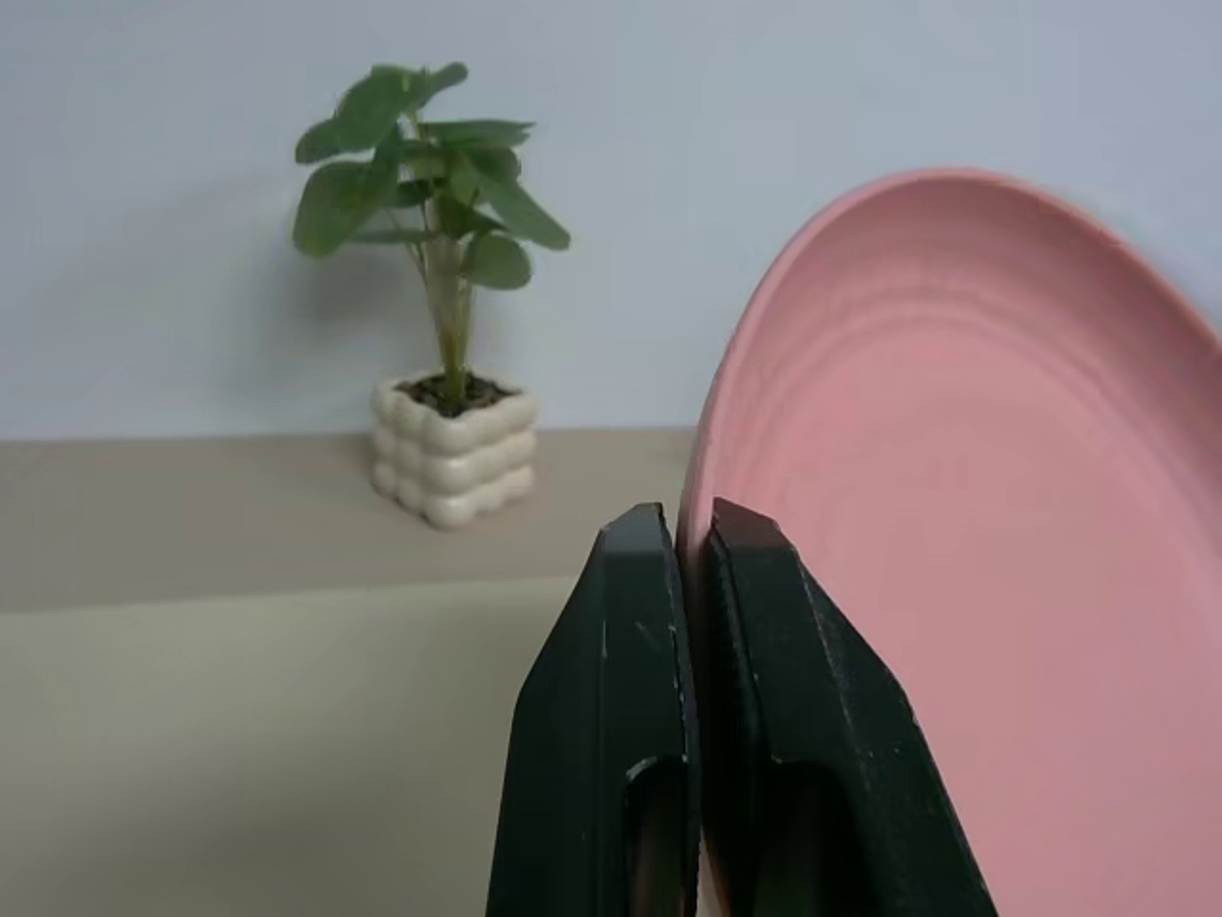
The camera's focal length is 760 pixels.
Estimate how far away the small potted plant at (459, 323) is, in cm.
48.0
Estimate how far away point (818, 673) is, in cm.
6.5
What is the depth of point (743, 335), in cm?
11.0
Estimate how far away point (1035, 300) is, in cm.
17.7
